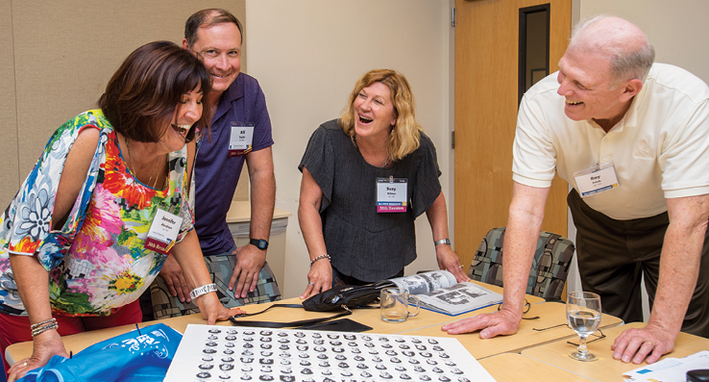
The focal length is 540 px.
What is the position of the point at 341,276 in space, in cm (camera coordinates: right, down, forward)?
(-6, 38, 241)

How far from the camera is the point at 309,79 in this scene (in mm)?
3903

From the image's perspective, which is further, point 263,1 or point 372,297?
point 263,1

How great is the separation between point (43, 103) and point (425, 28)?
9.85 ft

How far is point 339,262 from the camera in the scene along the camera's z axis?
7.80 ft

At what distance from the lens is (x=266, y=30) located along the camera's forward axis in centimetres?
362

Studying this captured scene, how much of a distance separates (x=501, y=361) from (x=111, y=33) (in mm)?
2698

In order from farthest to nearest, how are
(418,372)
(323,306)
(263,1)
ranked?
(263,1) > (323,306) > (418,372)

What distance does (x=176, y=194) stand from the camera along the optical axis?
1.53 metres

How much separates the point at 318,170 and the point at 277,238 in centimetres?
99

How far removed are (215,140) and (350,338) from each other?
1.28 m

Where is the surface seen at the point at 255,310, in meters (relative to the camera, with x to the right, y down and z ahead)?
(-0.32, 0.38, 1.74)

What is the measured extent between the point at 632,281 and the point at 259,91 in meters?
1.73

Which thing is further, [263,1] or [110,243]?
[263,1]

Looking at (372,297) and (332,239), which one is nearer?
(372,297)

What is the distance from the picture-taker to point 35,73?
2.73 metres

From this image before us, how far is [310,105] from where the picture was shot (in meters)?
3.94

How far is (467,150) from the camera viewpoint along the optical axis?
15.0 feet

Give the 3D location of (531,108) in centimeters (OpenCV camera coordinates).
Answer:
(56, -26, 174)

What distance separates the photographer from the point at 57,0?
109 inches

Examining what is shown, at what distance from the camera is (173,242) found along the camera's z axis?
1.50 metres

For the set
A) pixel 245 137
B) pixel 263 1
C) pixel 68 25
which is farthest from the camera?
pixel 263 1

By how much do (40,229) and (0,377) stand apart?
62.9 inches
